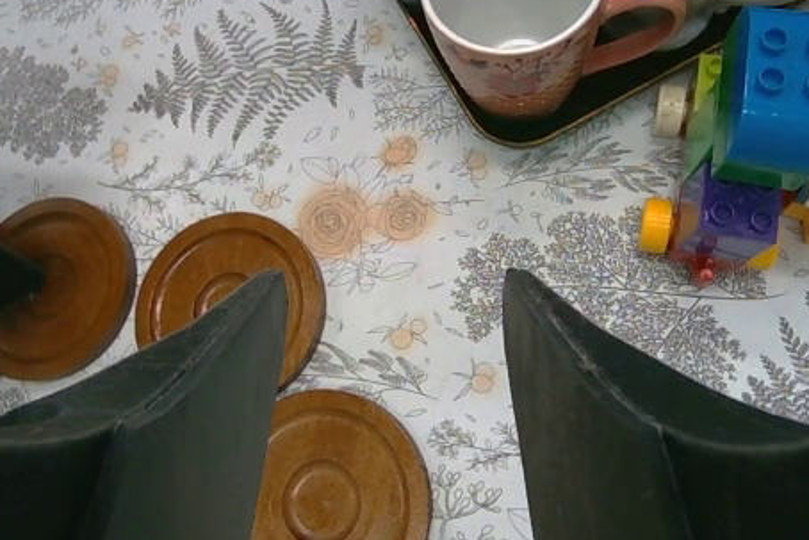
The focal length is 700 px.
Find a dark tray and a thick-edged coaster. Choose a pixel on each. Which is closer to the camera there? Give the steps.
Dark tray: pixel (603, 90), depth: about 36.4 cm
Thick-edged coaster: pixel (52, 334), depth: about 40.2 cm
Comparison: 36.4 < 40.2
Closer to the camera: dark tray
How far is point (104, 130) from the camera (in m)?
0.451
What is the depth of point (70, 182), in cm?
44.4
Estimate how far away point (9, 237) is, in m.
0.428
